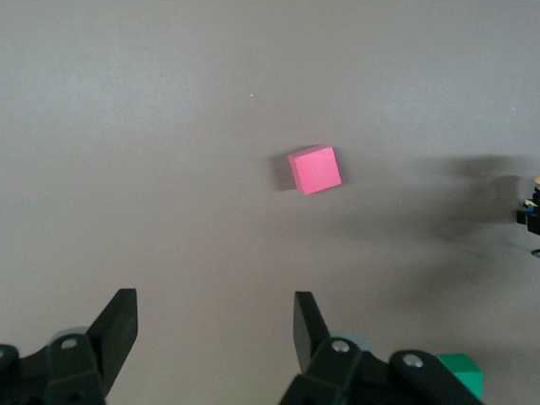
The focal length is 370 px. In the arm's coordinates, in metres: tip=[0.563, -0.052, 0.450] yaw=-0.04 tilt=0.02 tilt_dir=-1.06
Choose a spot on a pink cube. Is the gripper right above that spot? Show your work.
Pink cube: at (315, 170)
Spot straight below the gripper: (229, 188)
Error right in the picture ≈ 0.131 m
Error up in the picture ≈ 0.033 m
Picture right, in the arm's axes = (cos(yaw), sin(yaw)) = (cos(-0.04), sin(-0.04)) = (0.999, -0.040)
Picture up, in the arm's axes = (-sin(yaw), cos(yaw)) = (0.040, 0.999)
Move = error right · picture right + error up · picture up = 0.131 · (0.999, -0.040) + 0.033 · (0.040, 0.999) = (0.132, 0.028) m
New position = tip + move = (0.563, -0.052) + (0.132, 0.028) = (0.695, -0.024) m
Distance to move = √(0.132² + 0.028²) = 0.135 m
Lined up (within 0.02 m)? 0.135 ≥ 0.02, so no
